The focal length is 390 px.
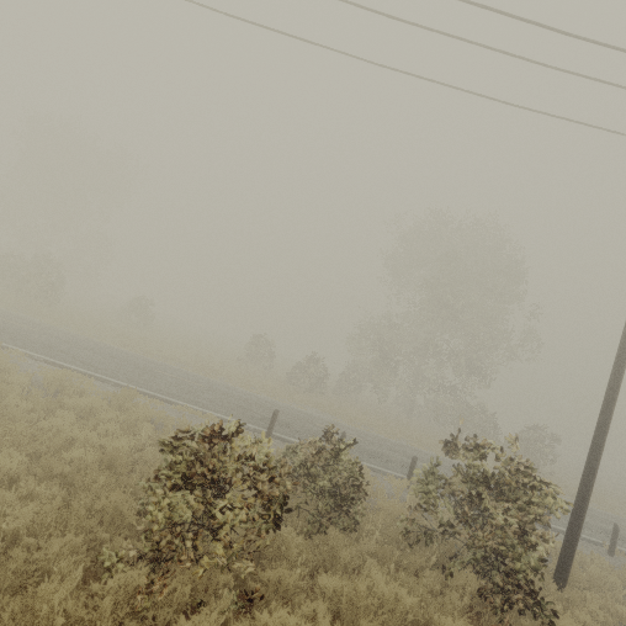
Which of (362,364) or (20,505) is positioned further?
(362,364)

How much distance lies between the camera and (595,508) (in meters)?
22.1

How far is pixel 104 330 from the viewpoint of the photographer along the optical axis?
24653 millimetres

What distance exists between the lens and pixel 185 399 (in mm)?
14465

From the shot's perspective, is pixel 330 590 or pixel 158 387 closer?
pixel 330 590

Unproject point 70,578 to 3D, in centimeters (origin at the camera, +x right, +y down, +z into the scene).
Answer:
(-257, 282, 444)

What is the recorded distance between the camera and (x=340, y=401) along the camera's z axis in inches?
1203

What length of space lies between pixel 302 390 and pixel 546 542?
23.6 meters

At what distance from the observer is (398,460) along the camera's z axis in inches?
642

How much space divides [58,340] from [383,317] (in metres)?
27.4

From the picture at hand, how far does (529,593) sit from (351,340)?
2886cm

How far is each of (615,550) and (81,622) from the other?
1761 cm

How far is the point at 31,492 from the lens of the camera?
6064mm

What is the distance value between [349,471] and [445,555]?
2794 millimetres

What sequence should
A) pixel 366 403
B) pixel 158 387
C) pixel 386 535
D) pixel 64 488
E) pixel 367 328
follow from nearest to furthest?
1. pixel 64 488
2. pixel 386 535
3. pixel 158 387
4. pixel 366 403
5. pixel 367 328

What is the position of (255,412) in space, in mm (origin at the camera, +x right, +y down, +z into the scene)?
(-2256, 3950, 16098)

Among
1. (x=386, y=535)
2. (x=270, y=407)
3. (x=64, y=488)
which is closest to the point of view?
(x=64, y=488)

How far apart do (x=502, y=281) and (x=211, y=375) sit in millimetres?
22286

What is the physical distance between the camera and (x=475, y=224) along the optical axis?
32.2m

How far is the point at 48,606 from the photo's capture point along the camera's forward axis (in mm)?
3949

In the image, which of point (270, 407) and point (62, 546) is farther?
point (270, 407)
